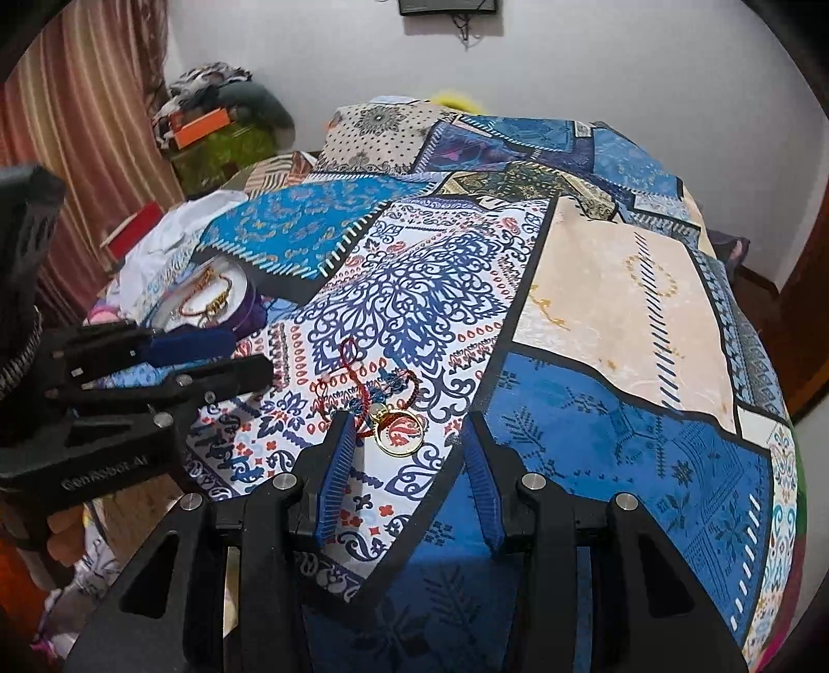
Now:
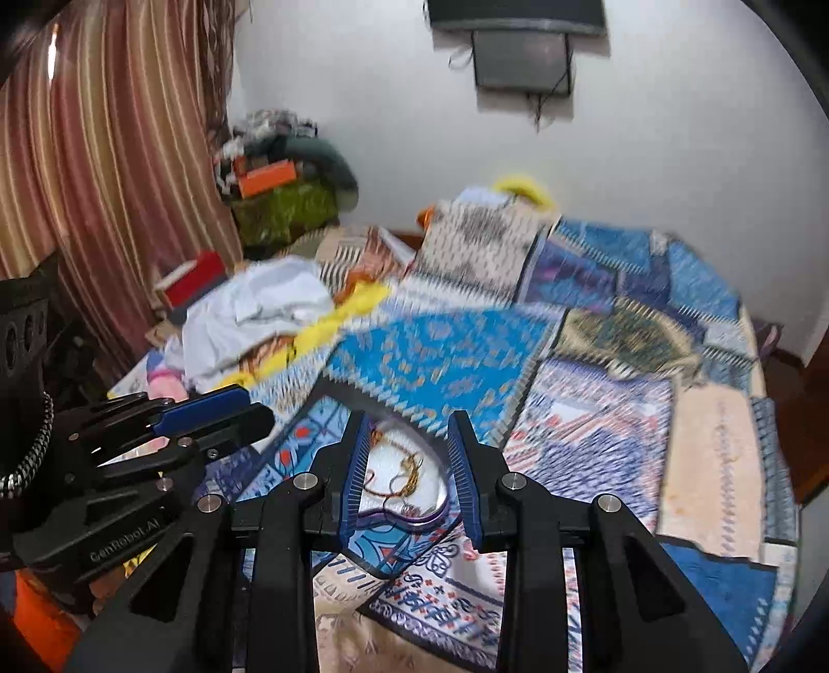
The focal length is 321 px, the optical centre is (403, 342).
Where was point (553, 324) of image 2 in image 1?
[435, 183]
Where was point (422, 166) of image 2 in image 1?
[353, 94]
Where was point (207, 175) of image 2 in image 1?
[147, 138]
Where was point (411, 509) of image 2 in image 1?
[210, 320]
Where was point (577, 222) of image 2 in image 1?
[494, 117]
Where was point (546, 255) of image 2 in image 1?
[446, 137]
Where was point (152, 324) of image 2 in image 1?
[104, 284]
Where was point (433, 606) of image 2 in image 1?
hidden
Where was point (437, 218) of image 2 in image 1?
[337, 121]
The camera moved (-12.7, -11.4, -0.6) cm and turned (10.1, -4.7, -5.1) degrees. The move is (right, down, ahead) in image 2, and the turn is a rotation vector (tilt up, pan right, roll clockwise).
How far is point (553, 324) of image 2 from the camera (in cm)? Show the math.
Same point in image 1: (435, 183)
Lens distortion: too large to triangulate
Depth by eye: about 43.7 cm
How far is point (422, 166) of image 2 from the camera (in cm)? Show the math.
Same point in image 1: (353, 94)
Lens distortion: too large to triangulate
Depth by eye: about 140.1 cm
